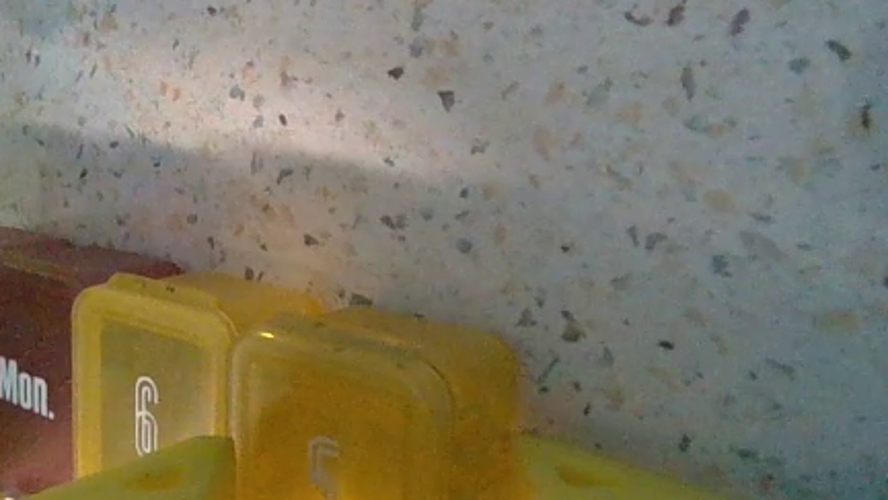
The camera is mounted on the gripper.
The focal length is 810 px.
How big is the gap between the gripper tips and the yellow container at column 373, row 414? 0.011 meters
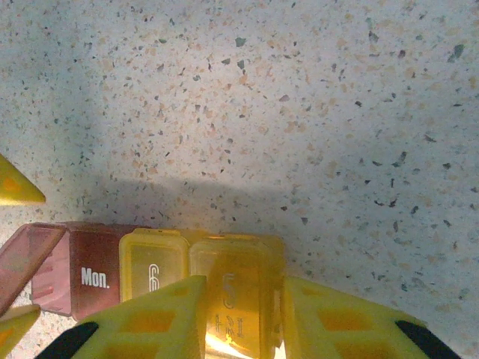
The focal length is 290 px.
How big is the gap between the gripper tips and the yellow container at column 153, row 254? 0.035 meters
